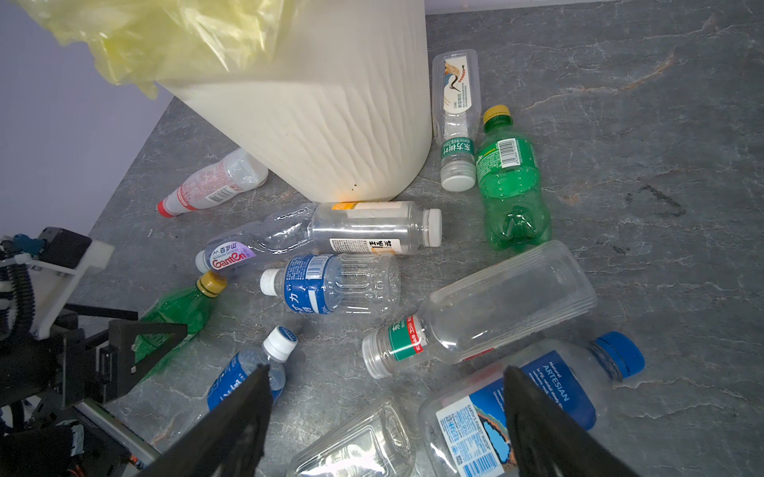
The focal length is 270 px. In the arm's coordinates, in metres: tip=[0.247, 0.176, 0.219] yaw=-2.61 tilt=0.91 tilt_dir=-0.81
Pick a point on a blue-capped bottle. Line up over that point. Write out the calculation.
Blue-capped bottle: pixel (462, 416)
Spot straight below the gripper: (439, 363)
Error right in the image ≈ 0.020 m
Error up in the image ≈ -0.033 m
Image right, in the arm's axes = (cos(yaw), sin(yaw)) = (cos(-2.61), sin(-2.61)) = (-0.862, -0.507)
Image up, in the arm's axes = (-sin(yaw), cos(yaw)) = (0.507, -0.862)
Move = error right × image right + error up × image up = 0.020 × (-0.862, -0.507) + (-0.033) × (0.507, -0.862) = (-0.034, 0.018) m
Goal = tip + move = (0.247, 0.176) + (-0.034, 0.018) = (0.213, 0.194) m
Distance to move = √((-0.034)² + 0.018²) = 0.038 m
Already lined up (within 0.02 m)? 0.038 ≥ 0.02, so no
